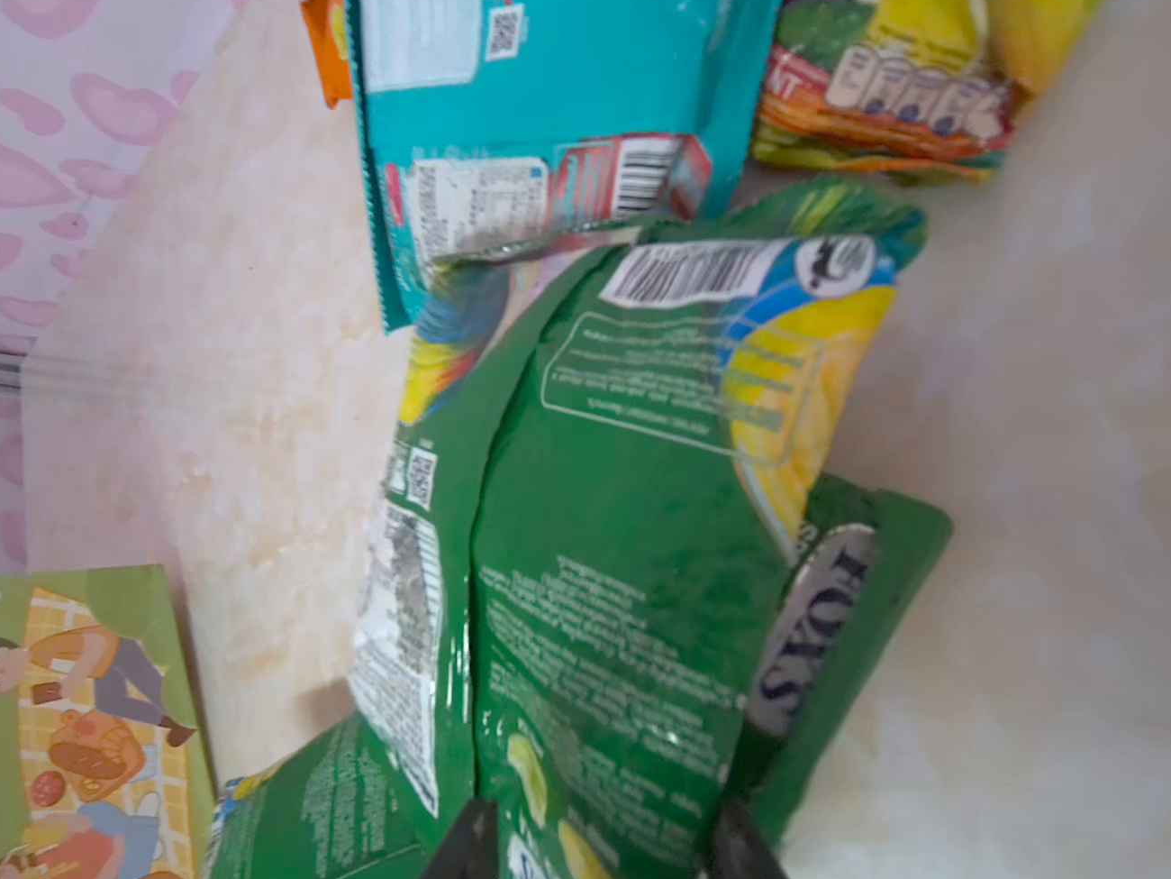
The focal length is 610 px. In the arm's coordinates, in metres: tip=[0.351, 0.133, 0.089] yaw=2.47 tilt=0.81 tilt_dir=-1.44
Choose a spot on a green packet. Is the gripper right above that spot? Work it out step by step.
Green packet: at (625, 554)
Spot straight below the gripper: (589, 834)
Offset right in the picture ~ 0.010 m
Offset up in the picture ~ 0.041 m
Picture right, in the arm's axes = (cos(yaw), sin(yaw)) = (cos(2.47), sin(2.47)) = (-0.783, 0.622)
Picture up, in the arm's axes = (-sin(yaw), cos(yaw)) = (-0.622, -0.783)
Move = offset right * picture right + offset up * picture up = 0.010 * (-0.783, 0.622) + 0.041 * (-0.622, -0.783) = (-0.033, -0.026) m
Goal = tip + move = (0.351, 0.133) + (-0.033, -0.026) = (0.318, 0.107) m
Distance to move = sqrt((-0.033)**2 + (-0.026)**2) = 0.042 m
Lined up (within 0.02 m)? 0.042 >= 0.02, so no
